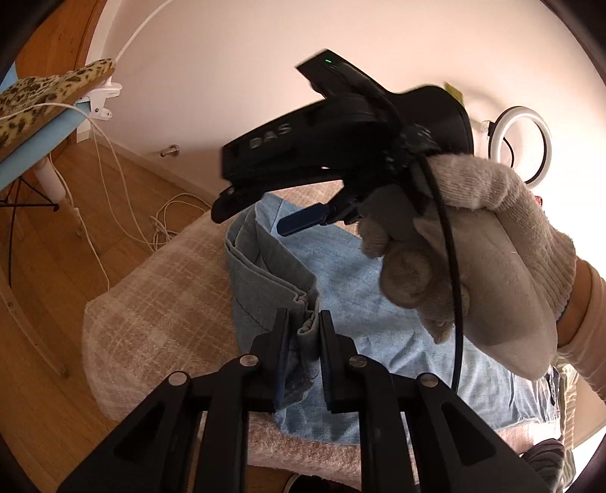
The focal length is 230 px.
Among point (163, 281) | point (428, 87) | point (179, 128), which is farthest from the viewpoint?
point (179, 128)

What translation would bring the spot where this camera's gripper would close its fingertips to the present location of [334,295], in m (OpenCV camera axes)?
(0.031, 0.002, 0.085)

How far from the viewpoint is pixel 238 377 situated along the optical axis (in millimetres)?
68

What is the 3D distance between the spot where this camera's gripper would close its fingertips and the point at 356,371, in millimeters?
62

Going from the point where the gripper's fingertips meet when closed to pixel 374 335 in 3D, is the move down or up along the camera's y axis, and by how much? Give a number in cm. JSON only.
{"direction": "down", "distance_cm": 3.6}

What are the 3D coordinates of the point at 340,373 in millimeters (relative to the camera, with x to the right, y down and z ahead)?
(14, 41, 74)

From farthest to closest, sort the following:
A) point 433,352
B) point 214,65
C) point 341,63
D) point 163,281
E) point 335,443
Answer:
point 214,65 → point 433,352 → point 163,281 → point 335,443 → point 341,63

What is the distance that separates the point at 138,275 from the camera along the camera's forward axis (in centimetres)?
16.3

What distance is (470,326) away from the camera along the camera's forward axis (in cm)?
8.2

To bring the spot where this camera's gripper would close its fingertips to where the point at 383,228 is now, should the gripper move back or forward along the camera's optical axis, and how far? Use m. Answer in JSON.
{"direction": "back", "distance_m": 0.022}

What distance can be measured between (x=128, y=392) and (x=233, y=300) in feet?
0.357

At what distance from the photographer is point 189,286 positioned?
0.170m

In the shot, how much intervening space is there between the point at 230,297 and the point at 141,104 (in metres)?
0.979

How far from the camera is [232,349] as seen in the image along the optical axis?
15.1 centimetres

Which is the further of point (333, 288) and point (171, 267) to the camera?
point (333, 288)

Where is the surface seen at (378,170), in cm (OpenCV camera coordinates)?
(3.6, -3.9, 9.8)

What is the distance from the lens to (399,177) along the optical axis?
3.77 inches

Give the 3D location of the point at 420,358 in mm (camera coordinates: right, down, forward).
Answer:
(116, 99, 191)

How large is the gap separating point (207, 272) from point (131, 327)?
8.1cm

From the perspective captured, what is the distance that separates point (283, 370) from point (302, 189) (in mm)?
316

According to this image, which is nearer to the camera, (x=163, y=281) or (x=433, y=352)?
(x=163, y=281)

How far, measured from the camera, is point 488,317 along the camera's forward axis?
2.86 inches

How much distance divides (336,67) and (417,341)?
9.40 inches

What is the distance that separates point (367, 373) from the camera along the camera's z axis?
7.0 cm

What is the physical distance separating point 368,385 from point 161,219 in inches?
30.84

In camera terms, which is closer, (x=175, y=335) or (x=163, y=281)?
(x=175, y=335)

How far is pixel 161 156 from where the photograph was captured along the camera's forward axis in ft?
2.257
